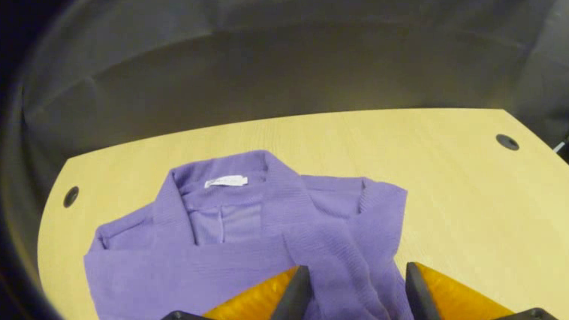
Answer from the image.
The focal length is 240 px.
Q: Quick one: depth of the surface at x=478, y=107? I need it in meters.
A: approx. 0.416m
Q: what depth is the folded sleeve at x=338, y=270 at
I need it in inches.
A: approx. 7.0in
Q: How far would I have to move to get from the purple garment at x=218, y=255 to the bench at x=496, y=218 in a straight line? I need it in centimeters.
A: approx. 31.7cm
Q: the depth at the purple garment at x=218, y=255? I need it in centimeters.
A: approx. 21.0cm
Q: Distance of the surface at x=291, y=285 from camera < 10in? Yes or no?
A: yes
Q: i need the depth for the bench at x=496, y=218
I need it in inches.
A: approx. 7.7in
